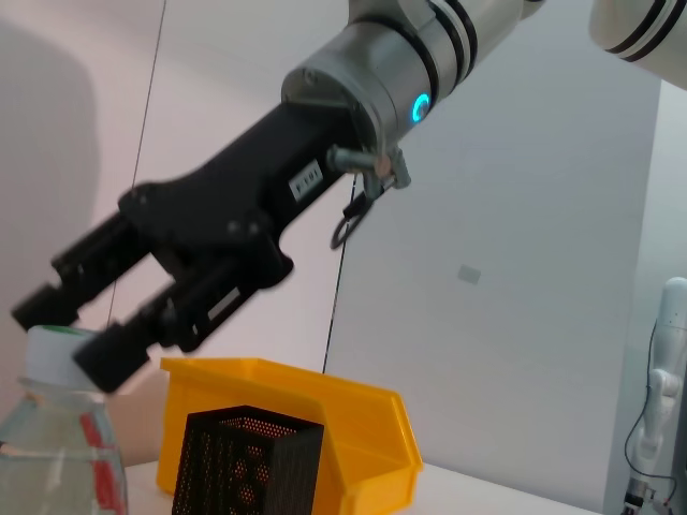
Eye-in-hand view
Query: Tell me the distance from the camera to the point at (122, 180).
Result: Looking through the camera, the point at (122, 180) is about 0.639 m away.
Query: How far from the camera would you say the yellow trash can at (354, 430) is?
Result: The camera depth at the yellow trash can at (354, 430) is 0.641 m.
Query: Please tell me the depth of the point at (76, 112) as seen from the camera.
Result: The z-distance from the camera to the point at (76, 112) is 0.589 m.
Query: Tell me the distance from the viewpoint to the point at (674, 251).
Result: From the lens, the point at (674, 251) is about 2.337 m away.
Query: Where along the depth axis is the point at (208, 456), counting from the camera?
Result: The camera is separated from the point at (208, 456) by 0.432 m.
